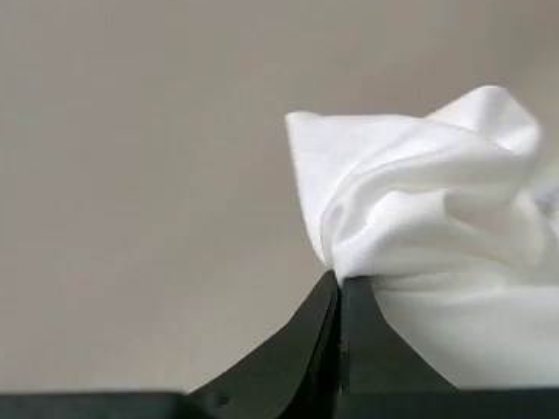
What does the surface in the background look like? It is a plain, smooth, beige-grey surface.
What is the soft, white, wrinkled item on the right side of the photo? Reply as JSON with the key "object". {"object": "white fabric"}
Camera distance of the spot at (74,117), in millimetres? No need to be exact. Answer in JSON. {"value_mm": 478}
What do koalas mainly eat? Eucalyptus leaves
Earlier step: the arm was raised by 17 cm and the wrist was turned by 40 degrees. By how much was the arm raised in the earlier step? The arm was raised by 17 cm.
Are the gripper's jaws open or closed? The gripper's jaws are closed, with their tips together.
